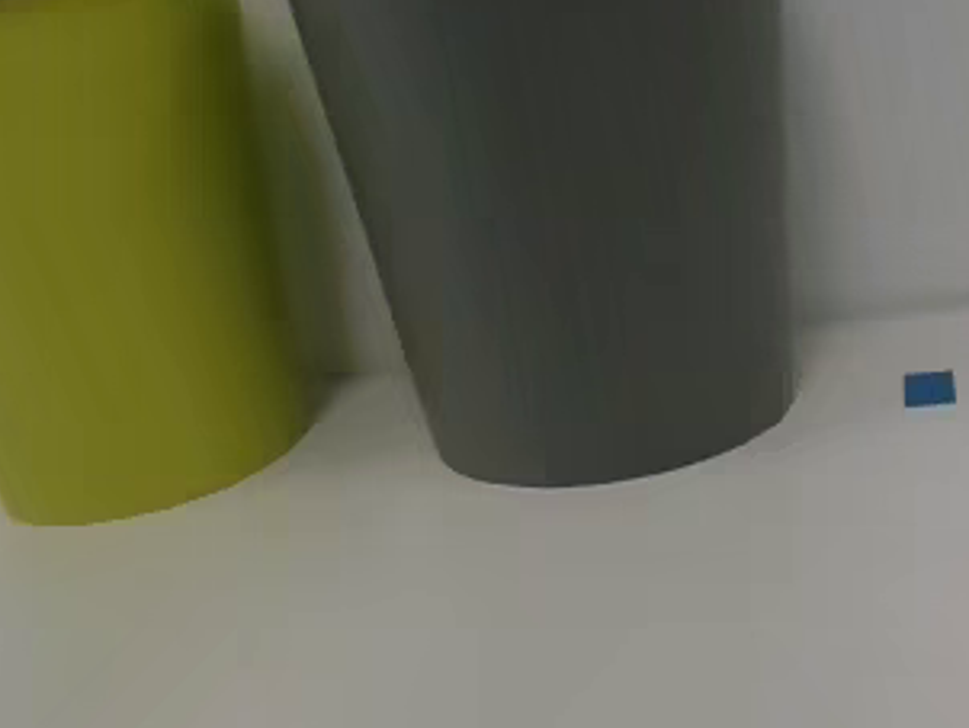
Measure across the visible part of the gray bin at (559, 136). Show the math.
Actual size ≈ 16.2 cm
Opposite edges: (359, 209), (780, 118)
Size in the image = √((780 − 359)² + (209 − 118)²) = 431 px
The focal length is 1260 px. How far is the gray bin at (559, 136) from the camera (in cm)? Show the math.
Depth = focal length × actual size / size in the image = 1260 × 16.2 / 431 = 47.4 cm
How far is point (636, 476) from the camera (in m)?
0.488
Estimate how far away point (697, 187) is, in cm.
44.9
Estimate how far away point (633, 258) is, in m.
0.453
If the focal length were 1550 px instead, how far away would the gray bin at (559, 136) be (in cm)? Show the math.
Depth = focal length × actual size / size in the image = 1550 × 16.2 / 431 = 58.3 cm
